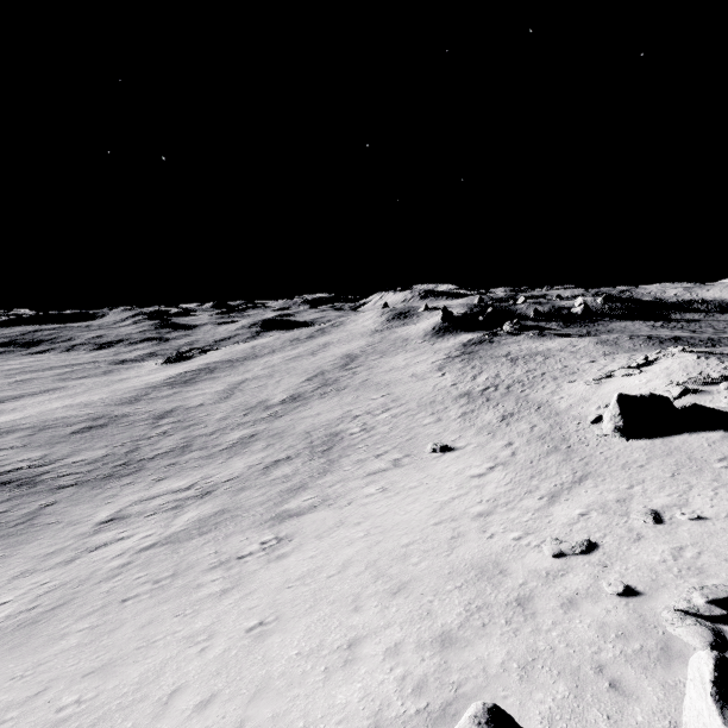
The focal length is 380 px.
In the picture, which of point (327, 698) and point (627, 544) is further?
point (627, 544)

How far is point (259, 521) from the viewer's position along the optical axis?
19.0 m

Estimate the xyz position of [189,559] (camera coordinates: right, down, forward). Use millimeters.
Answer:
(-7423, 8359, 16238)

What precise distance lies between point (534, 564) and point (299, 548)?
8717 mm

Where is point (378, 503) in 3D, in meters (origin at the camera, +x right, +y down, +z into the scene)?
(0.71, 6.72, 18.25)

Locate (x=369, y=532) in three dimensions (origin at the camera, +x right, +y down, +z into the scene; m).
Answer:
(0.21, 6.79, 15.32)

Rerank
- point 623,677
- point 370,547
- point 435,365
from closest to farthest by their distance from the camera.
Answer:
point 623,677, point 370,547, point 435,365

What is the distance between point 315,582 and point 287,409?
103ft

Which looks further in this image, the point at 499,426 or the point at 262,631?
the point at 499,426

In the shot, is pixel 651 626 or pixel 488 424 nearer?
pixel 651 626

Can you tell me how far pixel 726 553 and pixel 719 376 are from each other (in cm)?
1642

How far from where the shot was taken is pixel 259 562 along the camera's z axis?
576 inches

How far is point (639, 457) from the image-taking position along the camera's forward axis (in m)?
17.0

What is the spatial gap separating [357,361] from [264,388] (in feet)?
52.5

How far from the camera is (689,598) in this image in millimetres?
7730

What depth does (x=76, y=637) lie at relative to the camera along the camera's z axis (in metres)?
12.1

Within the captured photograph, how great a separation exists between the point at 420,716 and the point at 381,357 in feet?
187

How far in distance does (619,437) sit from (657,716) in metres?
16.4

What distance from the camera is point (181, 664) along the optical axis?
9704mm

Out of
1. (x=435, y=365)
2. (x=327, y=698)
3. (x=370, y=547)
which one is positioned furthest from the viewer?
(x=435, y=365)

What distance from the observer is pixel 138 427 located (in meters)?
42.1

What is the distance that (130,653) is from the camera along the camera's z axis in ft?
34.8

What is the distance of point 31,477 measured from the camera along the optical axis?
29.8 metres
